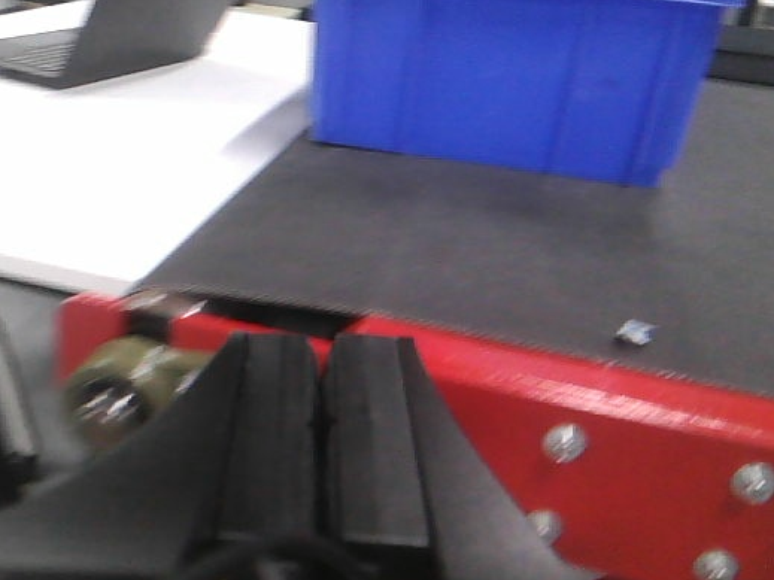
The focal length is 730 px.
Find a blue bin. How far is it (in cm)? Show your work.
Position in the image: (516, 49)
Edge pixels: (316, 28), (703, 79)
Size in pixels = sqrt((703 - 316)^2 + (79 - 28)^2) = 390 px
Real size ≈ 32.1 cm
Distance = focal length * real size / size in pixels = 730 * 32.1 / 390 = 60.1 cm
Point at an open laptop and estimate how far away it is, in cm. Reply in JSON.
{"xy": [130, 8], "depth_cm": 85.5}
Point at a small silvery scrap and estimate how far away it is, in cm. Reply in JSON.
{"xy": [633, 334], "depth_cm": 41.2}
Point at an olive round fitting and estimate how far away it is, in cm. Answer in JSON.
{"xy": [121, 385], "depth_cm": 35.6}
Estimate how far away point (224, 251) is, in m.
0.493
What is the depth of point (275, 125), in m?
0.763
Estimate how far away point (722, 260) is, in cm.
52.2
